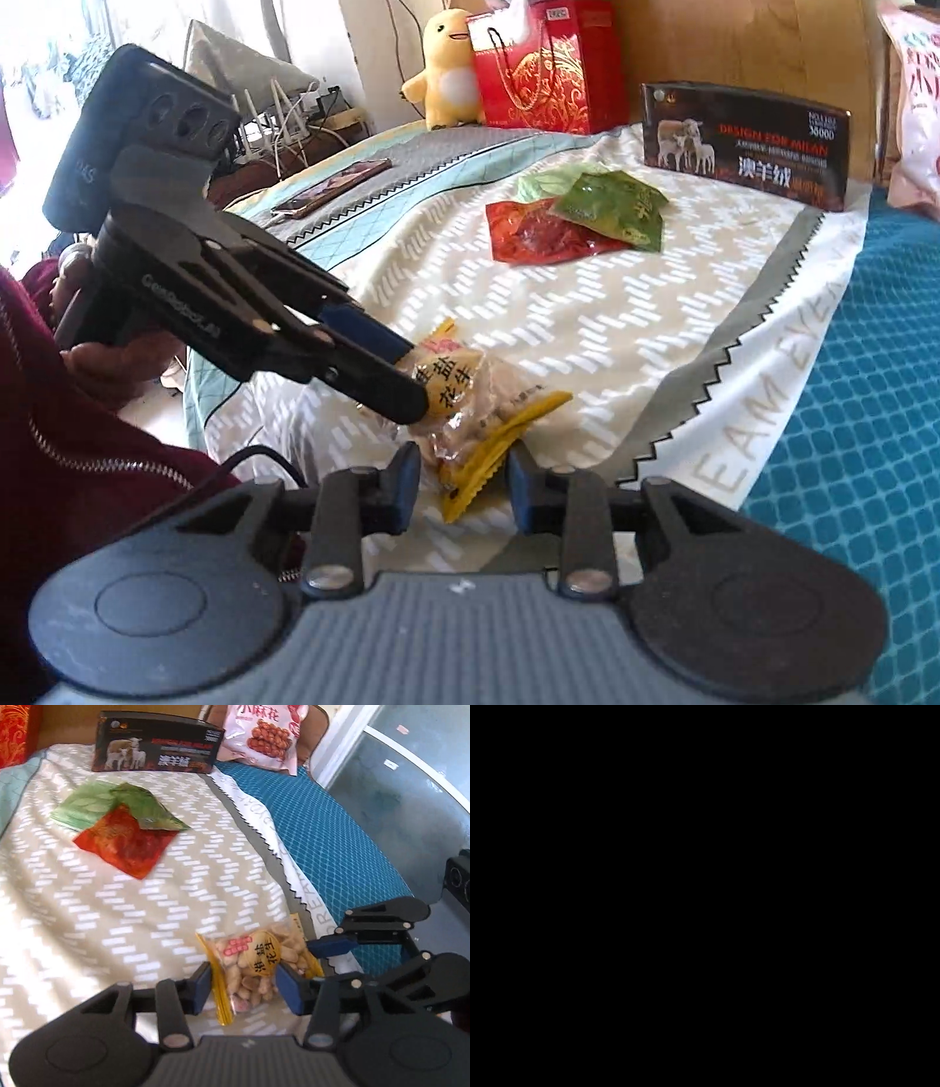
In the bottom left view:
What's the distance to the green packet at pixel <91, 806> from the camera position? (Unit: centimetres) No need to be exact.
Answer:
Around 19 cm.
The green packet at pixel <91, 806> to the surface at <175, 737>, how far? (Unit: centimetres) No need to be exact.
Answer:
approx 19 cm
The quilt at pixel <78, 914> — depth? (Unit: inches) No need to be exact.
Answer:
The depth is 6 in.
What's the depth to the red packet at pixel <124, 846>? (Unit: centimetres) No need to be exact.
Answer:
19 cm or so.
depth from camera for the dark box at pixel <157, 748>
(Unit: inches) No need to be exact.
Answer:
The dark box at pixel <157, 748> sits about 12 in away.
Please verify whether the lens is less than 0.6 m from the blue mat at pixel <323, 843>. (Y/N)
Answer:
Y.
